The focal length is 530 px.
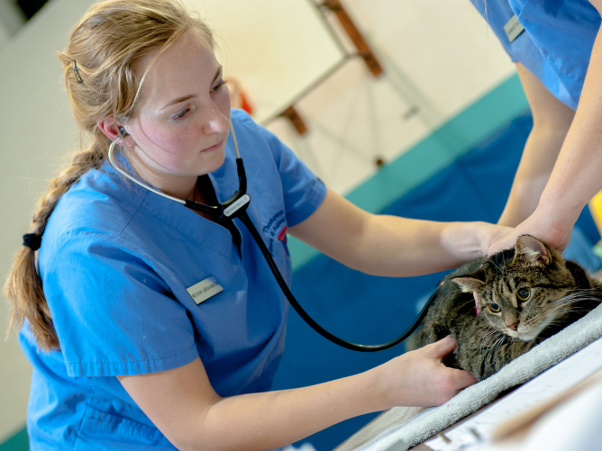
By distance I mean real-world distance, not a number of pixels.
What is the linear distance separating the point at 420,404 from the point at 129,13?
78 cm

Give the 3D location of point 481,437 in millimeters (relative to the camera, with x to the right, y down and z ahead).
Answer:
(150, 176, 436)

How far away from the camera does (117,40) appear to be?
0.86 metres

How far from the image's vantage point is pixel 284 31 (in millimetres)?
2616

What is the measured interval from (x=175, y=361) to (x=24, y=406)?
2.05 m

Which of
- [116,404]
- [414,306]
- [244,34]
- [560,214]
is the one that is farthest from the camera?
[244,34]

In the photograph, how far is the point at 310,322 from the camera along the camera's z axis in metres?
1.07

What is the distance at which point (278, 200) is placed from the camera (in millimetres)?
1170

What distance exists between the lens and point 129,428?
0.97 meters

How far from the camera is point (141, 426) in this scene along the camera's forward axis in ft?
3.19

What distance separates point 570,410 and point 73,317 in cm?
74

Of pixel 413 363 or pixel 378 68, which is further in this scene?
pixel 378 68

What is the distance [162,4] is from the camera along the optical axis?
3.09 ft

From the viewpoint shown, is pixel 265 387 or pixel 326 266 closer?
pixel 265 387

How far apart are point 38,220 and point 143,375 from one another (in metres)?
0.38

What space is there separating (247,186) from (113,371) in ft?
1.54

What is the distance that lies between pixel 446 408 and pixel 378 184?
1942 mm

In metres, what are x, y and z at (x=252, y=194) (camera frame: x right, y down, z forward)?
(-0.10, -0.07, 1.14)

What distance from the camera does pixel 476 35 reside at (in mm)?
2524

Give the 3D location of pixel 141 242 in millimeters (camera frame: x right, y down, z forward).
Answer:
(-272, 29, 906)

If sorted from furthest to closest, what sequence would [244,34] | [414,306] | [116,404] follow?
[244,34], [414,306], [116,404]

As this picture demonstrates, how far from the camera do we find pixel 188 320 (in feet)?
2.95

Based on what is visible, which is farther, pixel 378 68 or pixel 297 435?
pixel 378 68
